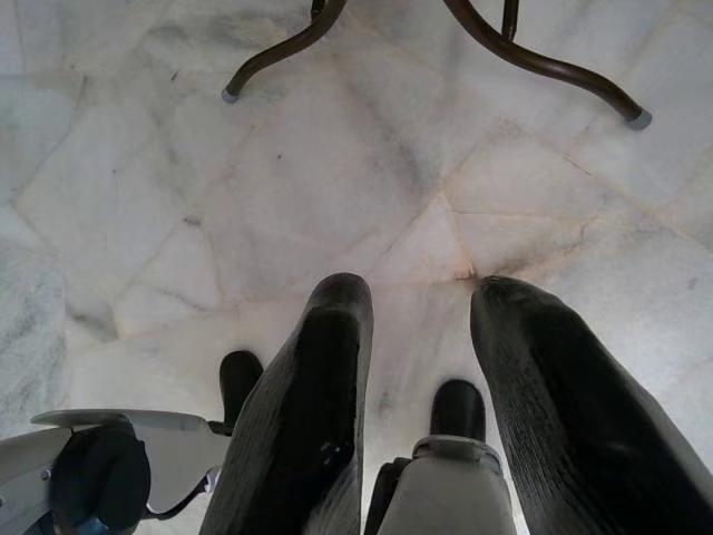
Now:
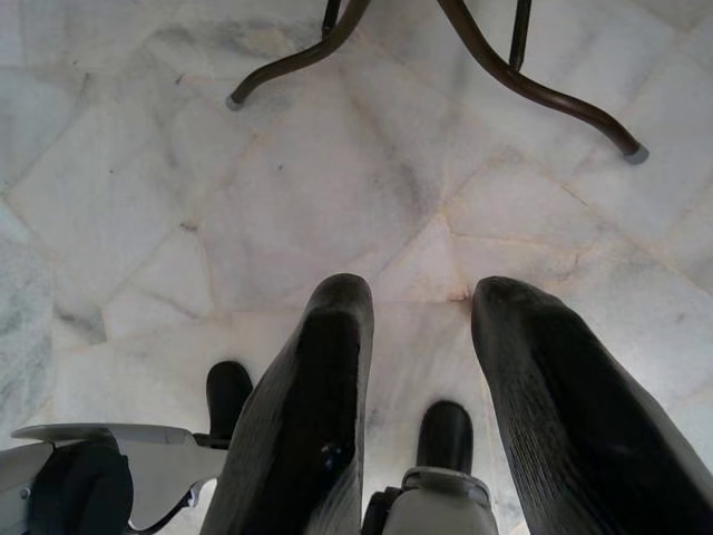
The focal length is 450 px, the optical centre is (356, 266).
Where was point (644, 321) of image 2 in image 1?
[655, 289]
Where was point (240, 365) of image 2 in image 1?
[251, 353]
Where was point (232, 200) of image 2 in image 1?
[233, 192]
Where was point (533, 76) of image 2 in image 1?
[527, 45]
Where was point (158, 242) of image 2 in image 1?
[163, 238]
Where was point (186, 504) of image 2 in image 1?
[202, 489]
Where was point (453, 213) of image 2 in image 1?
[455, 191]
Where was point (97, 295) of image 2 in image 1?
[107, 294]
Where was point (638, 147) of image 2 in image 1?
[640, 111]
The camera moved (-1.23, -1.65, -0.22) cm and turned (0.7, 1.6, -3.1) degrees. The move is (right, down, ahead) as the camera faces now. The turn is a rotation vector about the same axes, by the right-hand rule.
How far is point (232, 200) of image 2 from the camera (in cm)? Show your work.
Match in image 1: (233, 192)
Lens distortion: small
Without the rotation = (233, 192) rotated by (-0.7, -1.6, 3.1) degrees = (224, 190)
Parallax in y = 190 - 200 = -10 px
Pixels from centre = 190 - 266 = -76 px
Depth = (focal length * move down - pixels from centre * move ahead) / parallax = (450 * (-1.65) - (-76) * (-0.22)) / (-10) = (-742.5 - 16.72) / (-10) = -759.22 / (-10) = 75.9 cm
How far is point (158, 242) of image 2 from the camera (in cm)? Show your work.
Match in image 1: (163, 238)
Lens distortion: small
Without the rotation = (163, 238) rotated by (-0.7, -1.6, 3.1) degrees = (150, 232)
Parallax in y = 232 - 242 = -10 px
Pixels from centre = 232 - 266 = -34 px
Depth = (focal length * move down - pixels from centre * move ahead) / parallax = (450 * (-1.65) - (-34) * (-0.22)) / (-10) = (-742.5 - 7.48) / (-10) = -749.98 / (-10) = 75.0 cm
